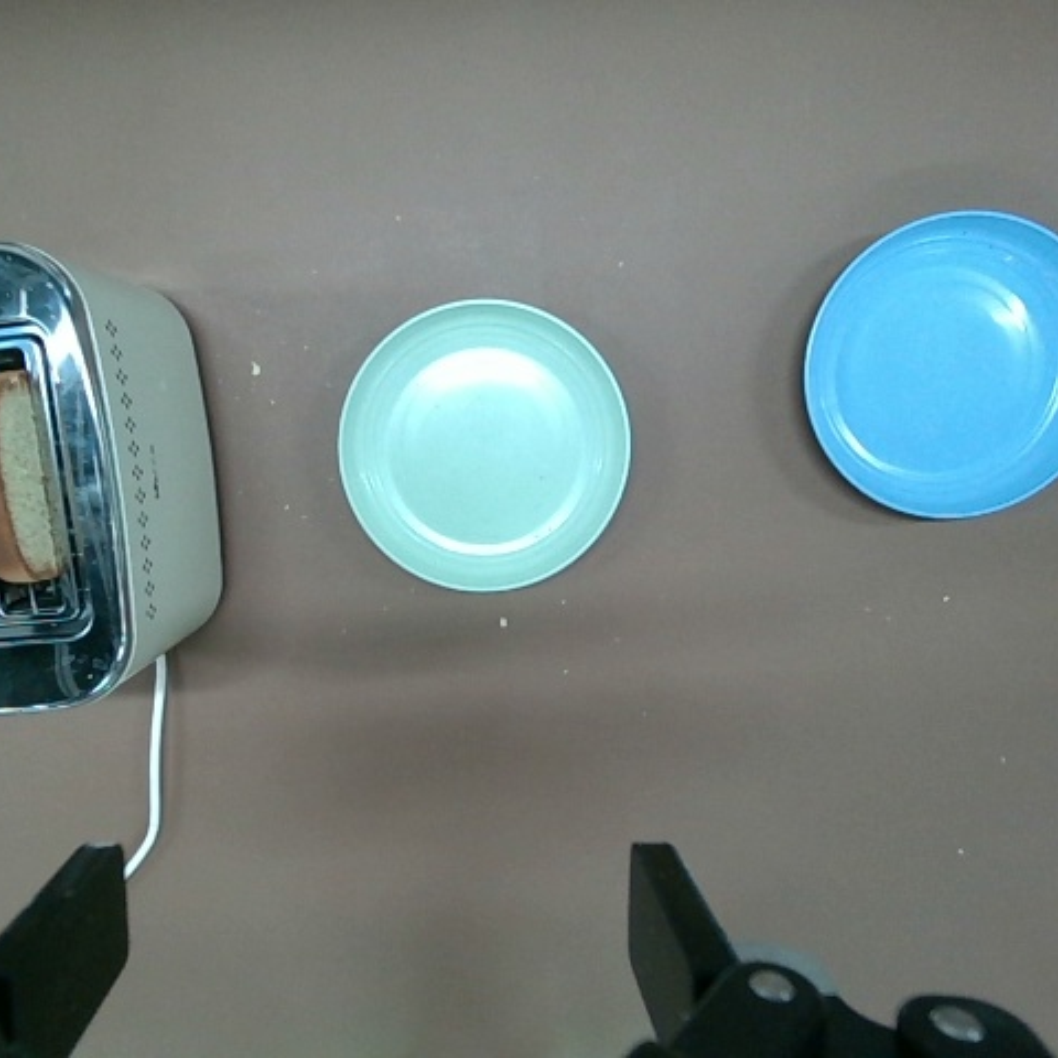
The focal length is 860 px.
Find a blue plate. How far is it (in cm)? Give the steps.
Location: (964, 340)
Edges: (961, 212), (961, 516)
Size in pixels = 516 − 212 = 304 px
Actual size ≈ 19.8 cm
Distance from the camera = focal length × actual size / size in pixels = 860 × 19.8 / 304 = 56.0 cm
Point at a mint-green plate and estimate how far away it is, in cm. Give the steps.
Location: (483, 424)
Edges: (340, 445), (629, 445)
Size in pixels = 629 − 340 = 289 px
Actual size ≈ 19.7 cm
Distance from the camera = focal length × actual size / size in pixels = 860 × 19.7 / 289 = 58.6 cm
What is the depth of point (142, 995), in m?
0.694
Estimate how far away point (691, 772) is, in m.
0.633
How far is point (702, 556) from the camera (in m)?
0.609
